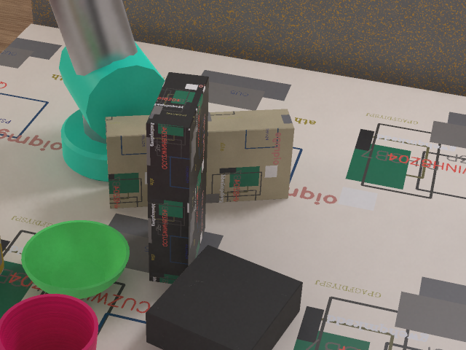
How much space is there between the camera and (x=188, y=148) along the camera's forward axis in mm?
779

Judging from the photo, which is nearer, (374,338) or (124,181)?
(374,338)

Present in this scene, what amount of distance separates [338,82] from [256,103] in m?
0.121

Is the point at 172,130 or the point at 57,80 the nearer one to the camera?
the point at 172,130

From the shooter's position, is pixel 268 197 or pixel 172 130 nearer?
pixel 172 130

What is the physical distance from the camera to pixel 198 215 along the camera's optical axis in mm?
881

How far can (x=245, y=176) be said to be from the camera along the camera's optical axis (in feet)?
3.154

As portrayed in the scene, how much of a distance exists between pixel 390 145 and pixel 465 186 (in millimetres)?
104

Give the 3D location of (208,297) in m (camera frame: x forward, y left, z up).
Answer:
(0.808, 0.021, -0.106)

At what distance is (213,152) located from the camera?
93.7 cm

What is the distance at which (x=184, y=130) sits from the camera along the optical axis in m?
0.769

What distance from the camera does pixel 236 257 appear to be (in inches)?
33.53

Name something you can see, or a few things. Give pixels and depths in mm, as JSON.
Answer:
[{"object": "box", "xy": [232, 157], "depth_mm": 944}]

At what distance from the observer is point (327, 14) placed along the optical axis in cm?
119.3

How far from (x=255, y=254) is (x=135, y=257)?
117 mm

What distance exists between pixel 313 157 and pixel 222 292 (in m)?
0.286

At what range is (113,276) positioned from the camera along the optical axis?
0.831m

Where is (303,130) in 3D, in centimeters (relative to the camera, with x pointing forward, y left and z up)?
(109.6, -8.3, 5.3)
